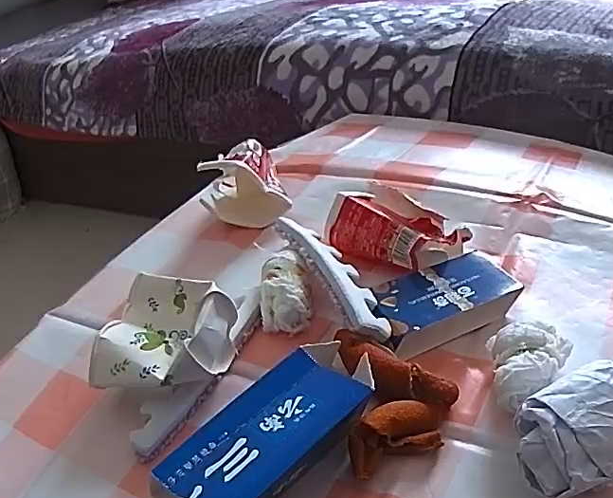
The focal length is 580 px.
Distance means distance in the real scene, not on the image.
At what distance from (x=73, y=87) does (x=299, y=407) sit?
0.994m

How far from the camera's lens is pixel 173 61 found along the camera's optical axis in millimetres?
912

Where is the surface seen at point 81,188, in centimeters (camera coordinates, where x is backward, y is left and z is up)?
(-124.3, 51.0, 15.1)

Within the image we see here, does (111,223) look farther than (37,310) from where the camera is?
Yes

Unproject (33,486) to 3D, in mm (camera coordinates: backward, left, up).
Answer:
(-306, 173, -128)

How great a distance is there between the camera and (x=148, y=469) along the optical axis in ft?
1.001

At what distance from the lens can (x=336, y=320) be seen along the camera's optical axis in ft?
1.273

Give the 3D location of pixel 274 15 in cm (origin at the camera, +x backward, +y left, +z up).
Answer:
(-93.5, 7.2, 39.3)

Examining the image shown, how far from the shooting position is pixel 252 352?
371 mm

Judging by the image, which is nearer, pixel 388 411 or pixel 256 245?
pixel 388 411

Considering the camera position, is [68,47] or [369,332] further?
[68,47]

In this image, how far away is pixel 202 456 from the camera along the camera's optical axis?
0.265 meters

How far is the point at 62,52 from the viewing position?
1144mm

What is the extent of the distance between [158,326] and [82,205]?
1020mm

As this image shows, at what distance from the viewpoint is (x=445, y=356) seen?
34.2cm

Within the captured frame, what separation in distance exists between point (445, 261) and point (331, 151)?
24.6 cm

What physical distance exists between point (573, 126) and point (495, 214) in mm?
236

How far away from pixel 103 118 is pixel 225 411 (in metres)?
0.889

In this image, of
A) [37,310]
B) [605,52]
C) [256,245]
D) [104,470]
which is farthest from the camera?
[37,310]

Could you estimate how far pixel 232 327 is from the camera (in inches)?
13.96

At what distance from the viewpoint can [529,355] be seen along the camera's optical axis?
0.942 ft

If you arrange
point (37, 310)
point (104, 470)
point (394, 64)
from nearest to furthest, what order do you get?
point (104, 470) < point (394, 64) < point (37, 310)

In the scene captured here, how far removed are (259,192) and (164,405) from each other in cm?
21.8
